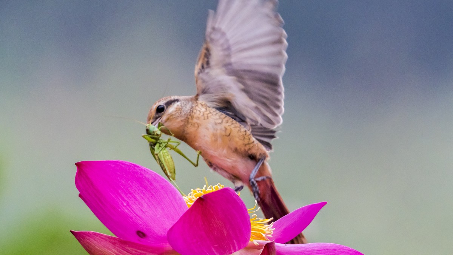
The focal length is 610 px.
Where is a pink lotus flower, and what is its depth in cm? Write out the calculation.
Pixel: (175, 221)
Edge pixels: (80, 197), (361, 253)
Size in the image = sqrt((361 - 80)**2 + (253 - 197)**2) = 287 px
Actual size ~ 24.0 cm
Depth = focal length * actual size / size in the image = 610 * 24.0 / 287 = 51.0 cm
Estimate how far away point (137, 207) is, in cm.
51.2
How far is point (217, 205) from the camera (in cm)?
49.7
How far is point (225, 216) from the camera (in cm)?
50.1
